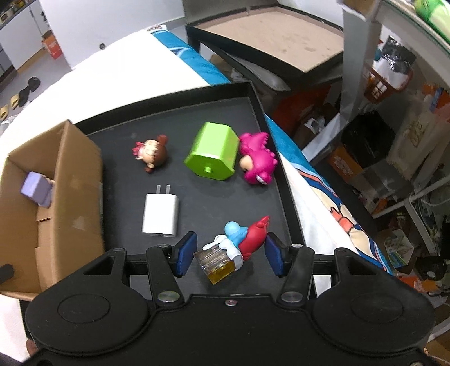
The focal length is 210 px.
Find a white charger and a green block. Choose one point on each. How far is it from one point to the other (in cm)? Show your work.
White charger: at (161, 215), depth: about 22.6 cm
Green block: at (215, 154), depth: about 22.1 cm
Gap in the image plane: about 9.1 cm
Depth gap = 22.6 - 22.1 = 0.5 cm
Distance = sqrt(gap in the image plane^2 + depth gap^2) = sqrt(9.1^2 + 0.5^2) = 9.1 cm
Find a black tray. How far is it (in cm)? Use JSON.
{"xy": [225, 197], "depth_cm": 25.7}
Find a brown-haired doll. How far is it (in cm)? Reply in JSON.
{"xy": [152, 152], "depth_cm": 24.6}
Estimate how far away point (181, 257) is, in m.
0.101
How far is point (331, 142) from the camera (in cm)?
56.7
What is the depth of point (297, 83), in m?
0.339
